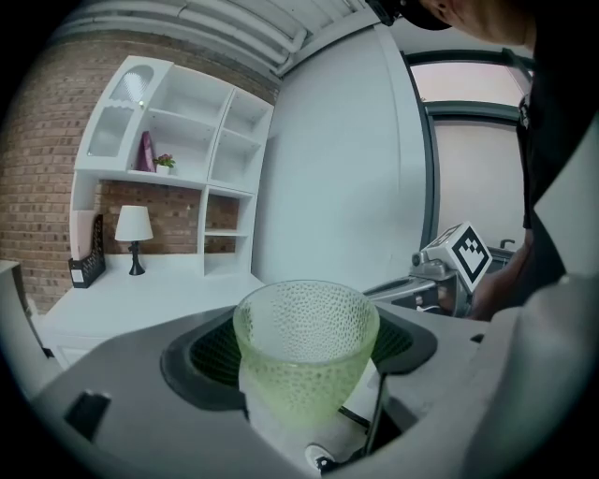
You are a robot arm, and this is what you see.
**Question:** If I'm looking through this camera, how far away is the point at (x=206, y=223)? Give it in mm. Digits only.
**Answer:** 894

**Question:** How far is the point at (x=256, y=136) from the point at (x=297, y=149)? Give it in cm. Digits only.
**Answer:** 30.7

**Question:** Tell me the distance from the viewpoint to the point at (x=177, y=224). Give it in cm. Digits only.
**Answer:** 75.5

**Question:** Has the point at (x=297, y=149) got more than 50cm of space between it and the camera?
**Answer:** yes

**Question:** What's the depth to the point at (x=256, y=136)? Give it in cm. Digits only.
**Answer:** 84.1

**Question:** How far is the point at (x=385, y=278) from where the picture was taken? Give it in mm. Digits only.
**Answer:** 479

